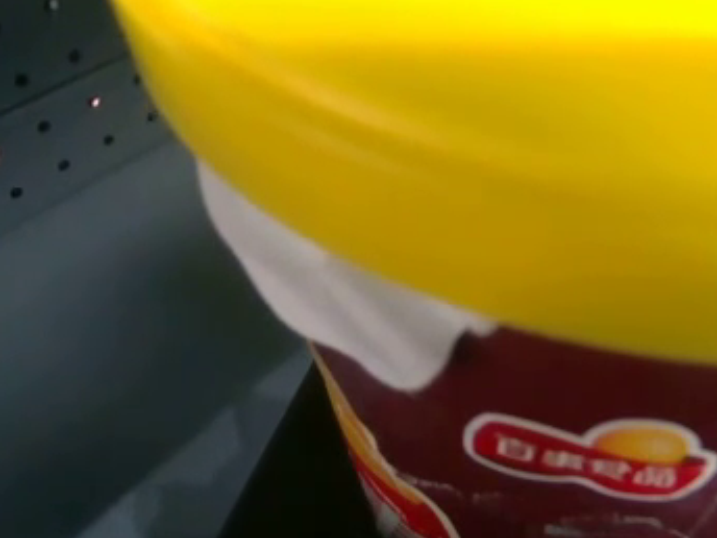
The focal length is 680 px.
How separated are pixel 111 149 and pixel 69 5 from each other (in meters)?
0.072

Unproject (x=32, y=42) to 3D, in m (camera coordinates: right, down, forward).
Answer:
(-0.137, -0.097, 0.324)

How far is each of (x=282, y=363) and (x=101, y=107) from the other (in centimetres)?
16.0

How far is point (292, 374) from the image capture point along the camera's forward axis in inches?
11.70

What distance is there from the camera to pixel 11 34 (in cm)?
31.7

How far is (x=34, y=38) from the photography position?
0.323 m

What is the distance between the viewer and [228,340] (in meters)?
0.310

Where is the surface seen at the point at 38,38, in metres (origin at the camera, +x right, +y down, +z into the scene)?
(-0.135, -0.099, 0.325)

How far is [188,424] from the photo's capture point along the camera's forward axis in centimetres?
28.5

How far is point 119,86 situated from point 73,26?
0.035 metres

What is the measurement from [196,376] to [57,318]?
6.8cm

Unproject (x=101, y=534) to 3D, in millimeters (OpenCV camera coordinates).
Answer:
(-89, 94, 257)

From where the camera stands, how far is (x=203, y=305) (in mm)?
323

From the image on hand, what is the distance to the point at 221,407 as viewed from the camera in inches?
11.38

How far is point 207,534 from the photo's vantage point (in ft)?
0.841

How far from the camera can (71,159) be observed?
1.184 ft
